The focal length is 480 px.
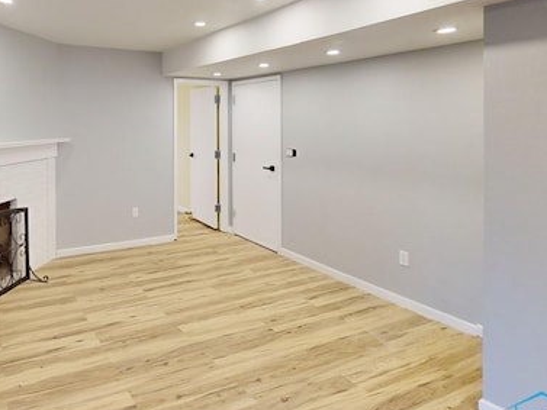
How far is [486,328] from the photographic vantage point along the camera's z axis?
2609 millimetres

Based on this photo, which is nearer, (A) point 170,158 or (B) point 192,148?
(A) point 170,158

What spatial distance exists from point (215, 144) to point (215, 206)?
0.88 metres

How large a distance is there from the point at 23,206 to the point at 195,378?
2.72 m

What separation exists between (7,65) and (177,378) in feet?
10.3

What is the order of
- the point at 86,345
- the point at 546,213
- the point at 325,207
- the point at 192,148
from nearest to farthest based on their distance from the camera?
the point at 546,213, the point at 86,345, the point at 325,207, the point at 192,148

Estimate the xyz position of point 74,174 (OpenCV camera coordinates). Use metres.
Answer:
(-2.22, -0.34, 5.13)

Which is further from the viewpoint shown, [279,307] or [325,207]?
[325,207]

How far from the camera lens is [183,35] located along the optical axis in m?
4.48

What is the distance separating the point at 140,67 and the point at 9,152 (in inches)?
79.5

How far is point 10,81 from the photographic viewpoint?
13.2 feet

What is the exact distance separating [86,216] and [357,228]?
297cm

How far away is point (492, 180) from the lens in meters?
2.50

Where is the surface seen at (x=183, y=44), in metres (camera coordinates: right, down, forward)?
(-0.94, -1.68, 4.94)

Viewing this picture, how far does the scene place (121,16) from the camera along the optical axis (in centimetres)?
368

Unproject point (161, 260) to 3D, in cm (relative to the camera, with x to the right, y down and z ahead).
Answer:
(-123, 61, 519)

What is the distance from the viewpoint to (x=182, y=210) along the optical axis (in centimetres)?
806

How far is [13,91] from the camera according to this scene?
410cm

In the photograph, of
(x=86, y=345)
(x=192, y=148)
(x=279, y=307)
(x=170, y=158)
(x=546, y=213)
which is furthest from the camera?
(x=192, y=148)

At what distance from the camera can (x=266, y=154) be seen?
5682mm

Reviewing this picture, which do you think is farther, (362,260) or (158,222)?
(158,222)

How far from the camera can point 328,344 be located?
3317mm

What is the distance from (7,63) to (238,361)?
3.24 m
